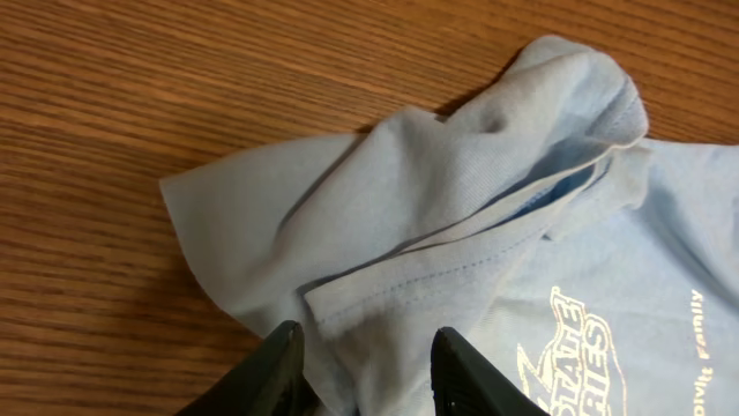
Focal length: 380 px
[INFO] farther from camera (point (713, 106) vs point (565, 222)): point (713, 106)
[INFO] 3D distance between point (268, 218) and point (62, 282) (millimeters): 66
[INFO] point (713, 106) ↔ point (229, 23) distance (millimeters): 248
